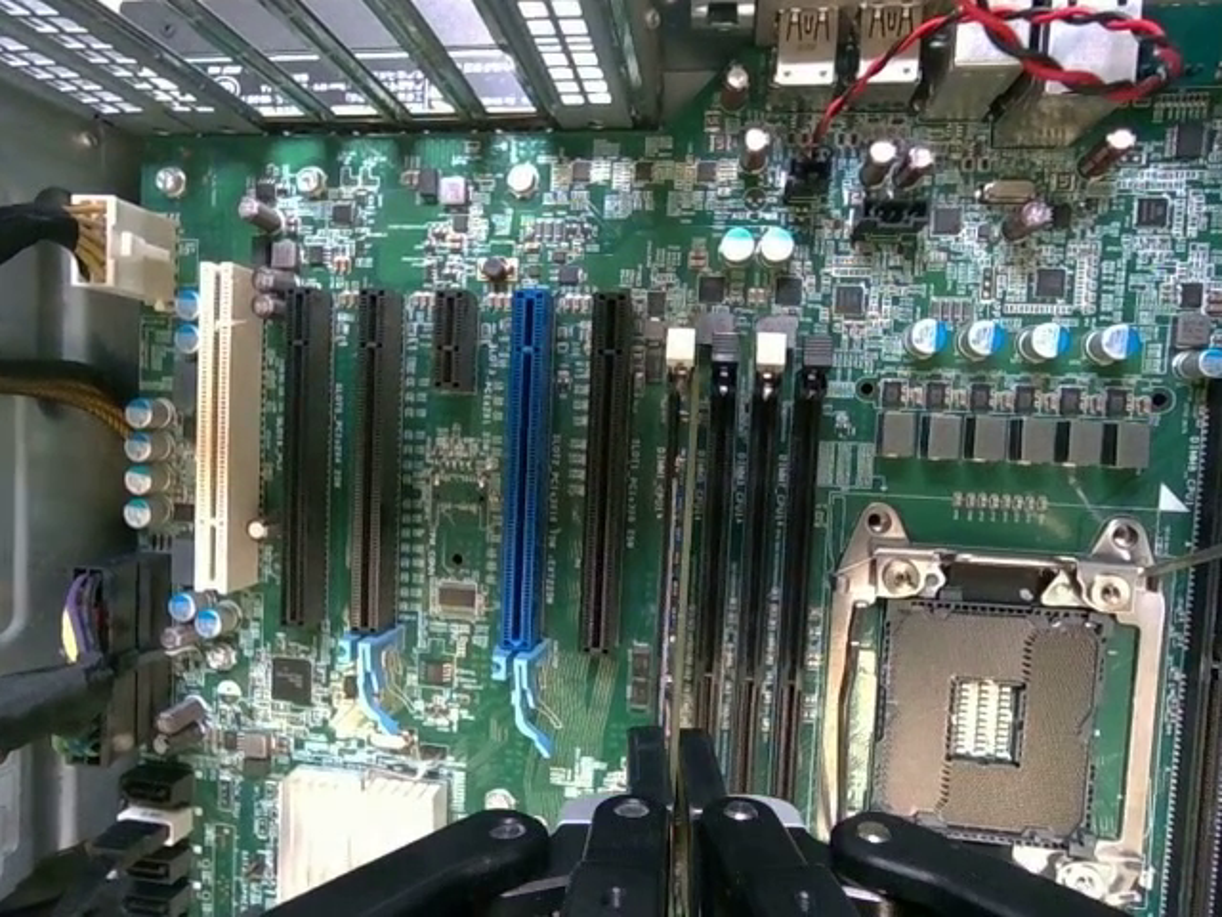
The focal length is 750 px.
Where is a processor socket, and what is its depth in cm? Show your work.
Position in the image: (995, 705)
Endpoints: (826, 689), (1158, 712)
Size in the image = √((1158 − 826)² + (712 − 689)²) = 333 px
Physical size ≈ 7.8 cm
Depth = focal length × physical size ÷ size in the image = 750 × 7.8 ÷ 333 = 17.6 cm
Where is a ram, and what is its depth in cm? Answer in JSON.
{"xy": [673, 575], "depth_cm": 19.2}
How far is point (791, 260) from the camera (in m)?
0.186
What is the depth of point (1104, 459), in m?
0.173
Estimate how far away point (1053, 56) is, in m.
0.148
